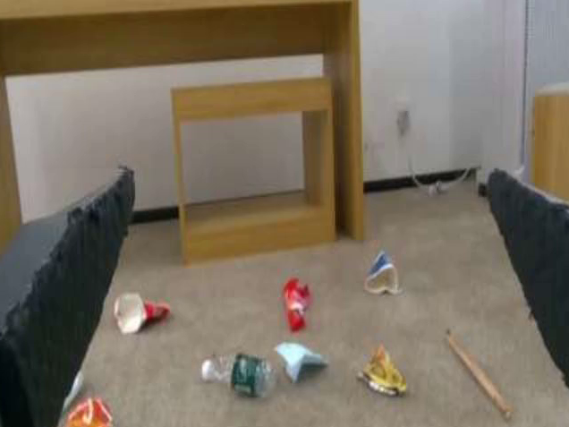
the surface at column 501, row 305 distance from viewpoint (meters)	1.17
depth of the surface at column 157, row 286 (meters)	1.42
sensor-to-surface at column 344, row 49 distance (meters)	1.63
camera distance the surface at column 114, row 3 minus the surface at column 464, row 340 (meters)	0.36
